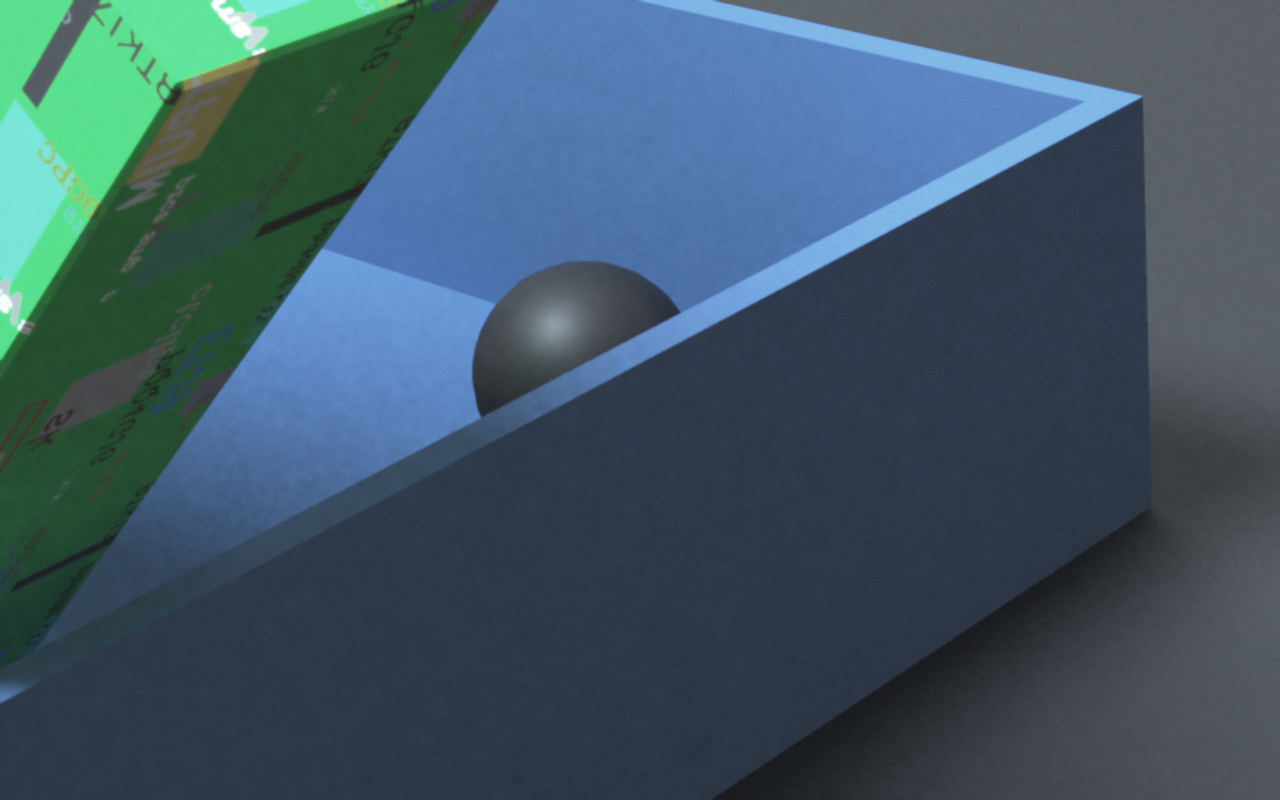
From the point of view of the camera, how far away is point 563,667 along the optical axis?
46.7 cm

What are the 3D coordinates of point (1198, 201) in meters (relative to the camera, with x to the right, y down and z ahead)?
(0.115, -0.041, 0.689)

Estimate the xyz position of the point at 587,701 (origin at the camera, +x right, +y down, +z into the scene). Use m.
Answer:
(-0.007, 0.043, 0.473)

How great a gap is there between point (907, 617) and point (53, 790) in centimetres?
16.7

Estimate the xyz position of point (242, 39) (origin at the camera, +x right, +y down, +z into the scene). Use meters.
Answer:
(-0.040, -0.036, 0.335)

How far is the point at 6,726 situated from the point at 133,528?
0.20 m

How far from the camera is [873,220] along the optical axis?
50.2cm

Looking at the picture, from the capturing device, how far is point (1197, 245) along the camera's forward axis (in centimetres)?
66.9

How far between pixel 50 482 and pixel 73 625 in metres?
0.16

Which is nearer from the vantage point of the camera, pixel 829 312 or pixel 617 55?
pixel 829 312

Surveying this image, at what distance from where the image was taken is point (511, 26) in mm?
630

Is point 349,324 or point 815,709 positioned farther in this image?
point 349,324

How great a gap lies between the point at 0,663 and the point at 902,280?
14.6 centimetres

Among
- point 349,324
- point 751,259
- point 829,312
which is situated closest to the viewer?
point 829,312

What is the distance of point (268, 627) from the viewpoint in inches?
16.66

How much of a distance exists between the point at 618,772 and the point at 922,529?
71mm

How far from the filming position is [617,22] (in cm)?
60.9

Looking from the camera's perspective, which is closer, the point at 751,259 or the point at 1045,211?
the point at 1045,211

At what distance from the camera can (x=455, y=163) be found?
2.155ft

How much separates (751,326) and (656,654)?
0.05m

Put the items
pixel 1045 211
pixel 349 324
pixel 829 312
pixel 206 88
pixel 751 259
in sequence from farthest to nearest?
pixel 349 324
pixel 751 259
pixel 1045 211
pixel 829 312
pixel 206 88

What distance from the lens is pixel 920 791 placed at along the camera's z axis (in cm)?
49.8

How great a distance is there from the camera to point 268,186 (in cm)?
36.8
